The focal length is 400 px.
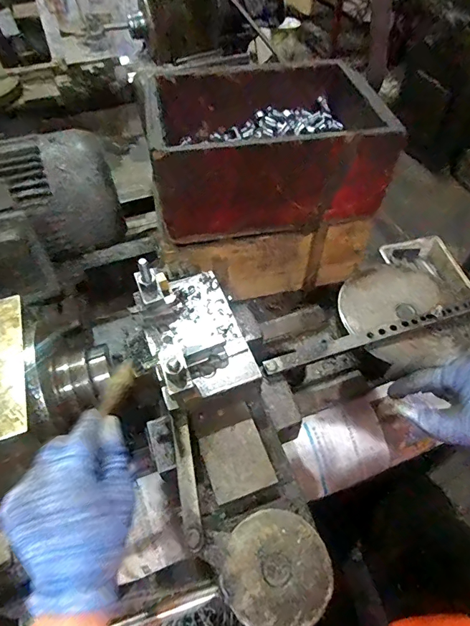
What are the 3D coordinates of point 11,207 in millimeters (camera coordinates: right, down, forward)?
(-320, -151, 574)

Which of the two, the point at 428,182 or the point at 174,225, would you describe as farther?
the point at 428,182

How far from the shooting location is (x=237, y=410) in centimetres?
48.2

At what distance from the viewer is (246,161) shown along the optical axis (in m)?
0.542

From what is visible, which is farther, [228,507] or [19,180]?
[19,180]

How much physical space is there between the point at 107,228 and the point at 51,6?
2333mm

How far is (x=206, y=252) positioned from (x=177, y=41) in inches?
28.90

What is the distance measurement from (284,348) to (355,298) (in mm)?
129

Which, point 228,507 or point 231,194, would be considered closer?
point 228,507

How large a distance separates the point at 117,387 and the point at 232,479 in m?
0.161

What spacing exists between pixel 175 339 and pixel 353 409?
0.296m

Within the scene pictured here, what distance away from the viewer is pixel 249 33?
1108mm

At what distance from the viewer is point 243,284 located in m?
0.733

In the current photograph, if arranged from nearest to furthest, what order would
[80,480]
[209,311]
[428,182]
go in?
[80,480] < [209,311] < [428,182]

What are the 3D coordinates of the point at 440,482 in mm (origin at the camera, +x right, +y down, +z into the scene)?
(317, 262, 620)

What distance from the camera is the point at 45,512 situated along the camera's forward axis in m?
0.254

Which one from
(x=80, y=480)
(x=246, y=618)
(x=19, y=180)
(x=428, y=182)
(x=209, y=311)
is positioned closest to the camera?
(x=80, y=480)

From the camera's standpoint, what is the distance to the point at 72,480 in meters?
0.256

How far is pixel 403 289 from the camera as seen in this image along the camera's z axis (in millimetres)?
607

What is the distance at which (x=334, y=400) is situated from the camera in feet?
1.775

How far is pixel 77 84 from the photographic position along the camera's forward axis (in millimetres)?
1039

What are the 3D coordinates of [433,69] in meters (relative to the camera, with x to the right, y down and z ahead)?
(1.024, -1.262, 2.078)

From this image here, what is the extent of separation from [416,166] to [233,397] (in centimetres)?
231.1
